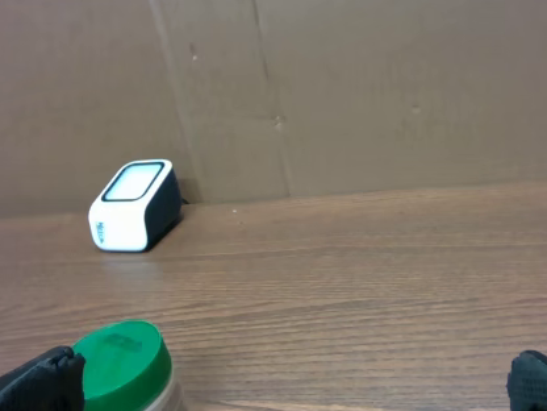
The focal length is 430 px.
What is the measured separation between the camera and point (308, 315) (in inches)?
15.70

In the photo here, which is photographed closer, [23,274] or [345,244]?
[345,244]

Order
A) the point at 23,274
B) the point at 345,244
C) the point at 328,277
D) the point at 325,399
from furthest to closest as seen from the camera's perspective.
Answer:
the point at 23,274 > the point at 345,244 > the point at 328,277 > the point at 325,399

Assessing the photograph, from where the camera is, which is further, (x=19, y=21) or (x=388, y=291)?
(x=19, y=21)

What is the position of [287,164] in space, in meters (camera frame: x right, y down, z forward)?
(0.022, -0.062, 0.645)

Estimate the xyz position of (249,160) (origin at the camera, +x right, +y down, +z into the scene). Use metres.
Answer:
(-0.035, -0.069, 0.657)

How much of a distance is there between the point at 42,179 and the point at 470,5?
2.385 ft

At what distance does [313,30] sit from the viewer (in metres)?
0.553

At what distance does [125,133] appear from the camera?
693mm

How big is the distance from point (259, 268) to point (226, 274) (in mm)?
38

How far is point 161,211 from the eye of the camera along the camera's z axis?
600 millimetres

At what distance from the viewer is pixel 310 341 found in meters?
0.367

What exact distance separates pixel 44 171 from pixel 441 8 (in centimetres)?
68.2

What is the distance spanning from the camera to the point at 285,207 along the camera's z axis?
0.635 meters

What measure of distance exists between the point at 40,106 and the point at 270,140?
38.2 centimetres

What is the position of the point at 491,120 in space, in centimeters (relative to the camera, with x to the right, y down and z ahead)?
(29.0, -11.3, 54.6)

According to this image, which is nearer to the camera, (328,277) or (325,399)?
(325,399)

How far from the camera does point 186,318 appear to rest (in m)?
0.432

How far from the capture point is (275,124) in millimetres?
622

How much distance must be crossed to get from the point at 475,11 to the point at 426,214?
252mm

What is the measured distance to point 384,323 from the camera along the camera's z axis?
0.369 metres

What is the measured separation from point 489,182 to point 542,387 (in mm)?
569

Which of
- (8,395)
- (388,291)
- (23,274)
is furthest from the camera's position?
(23,274)
